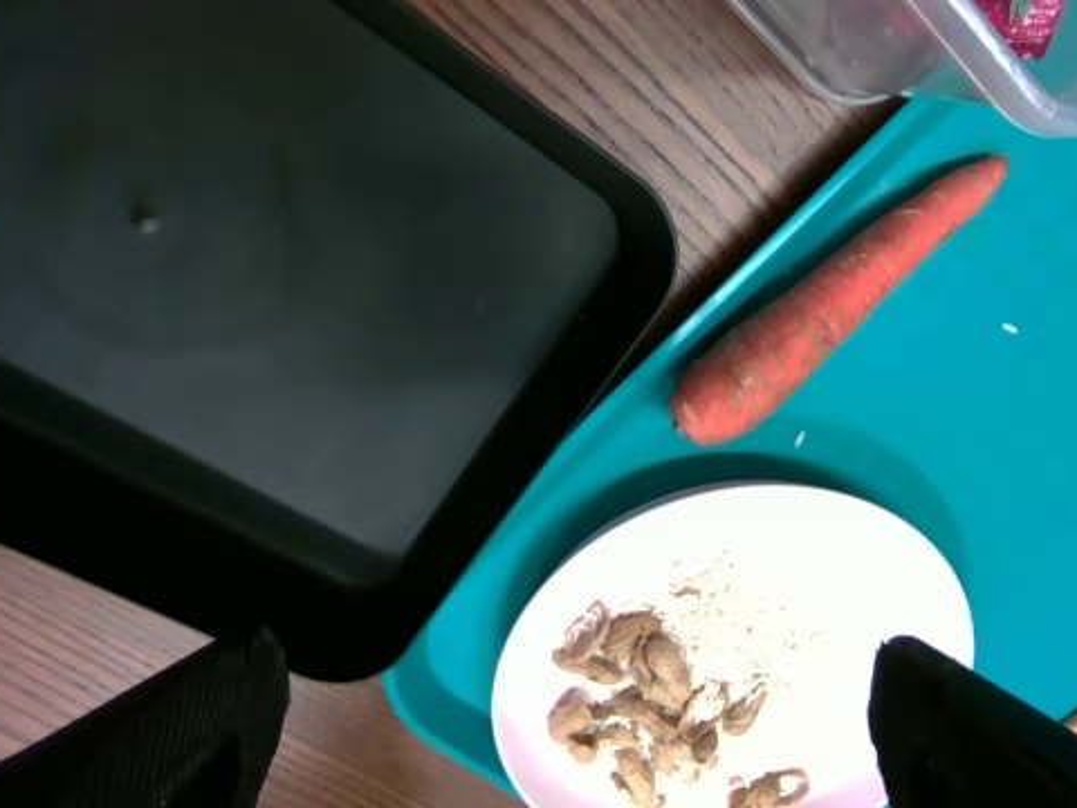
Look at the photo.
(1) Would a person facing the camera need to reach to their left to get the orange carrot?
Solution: yes
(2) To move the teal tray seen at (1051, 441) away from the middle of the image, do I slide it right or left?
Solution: right
